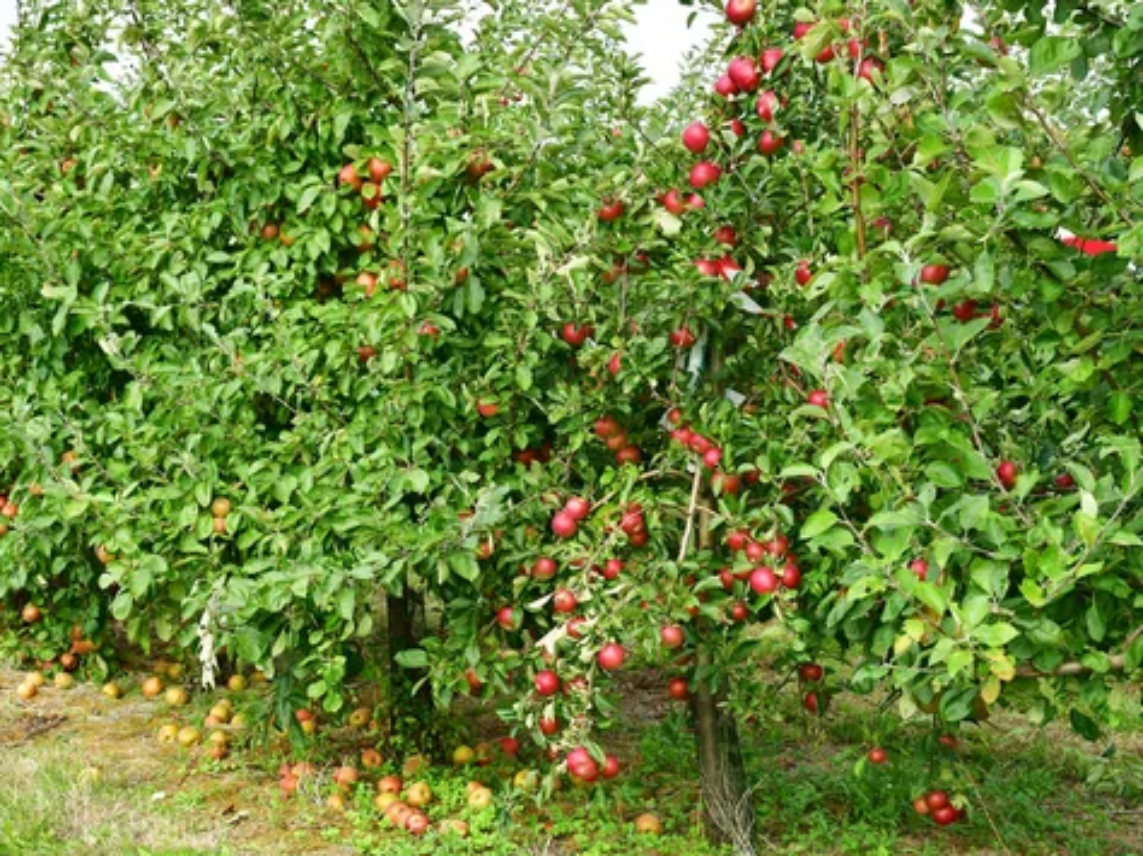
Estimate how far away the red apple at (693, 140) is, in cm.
324.2
